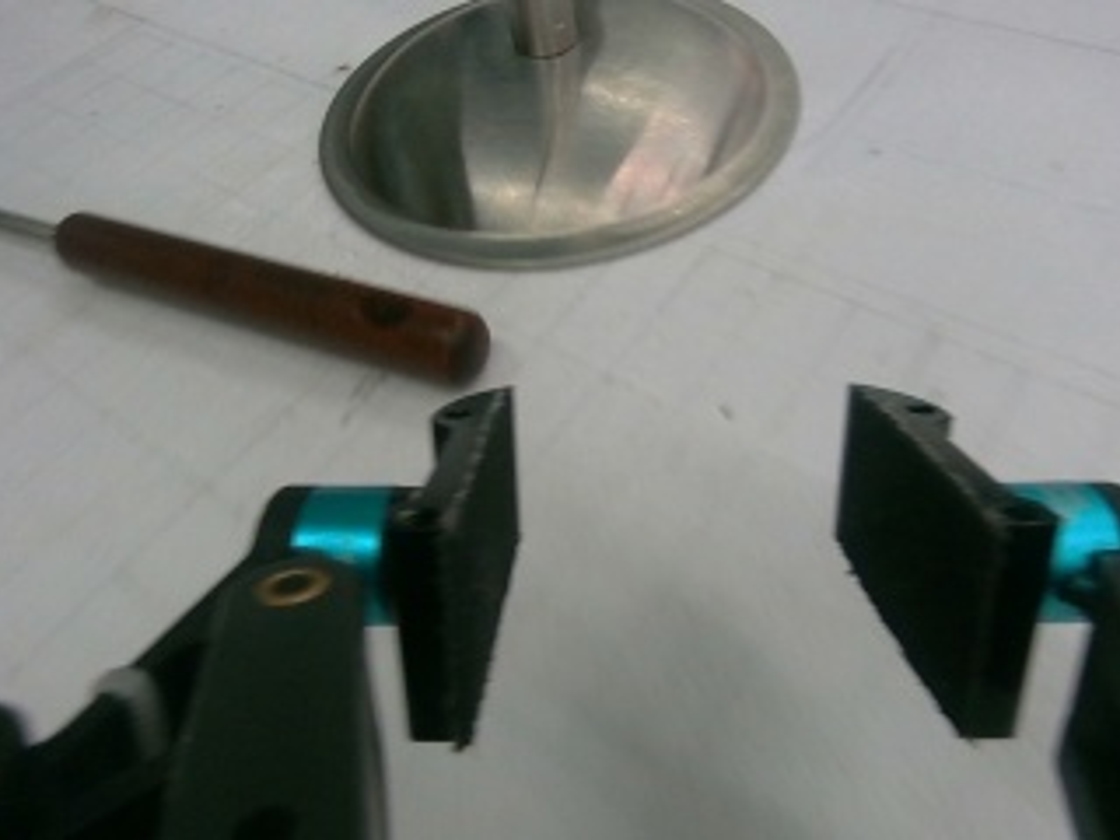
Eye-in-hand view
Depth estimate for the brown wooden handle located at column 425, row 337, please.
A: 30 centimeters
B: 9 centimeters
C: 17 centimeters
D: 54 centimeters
C
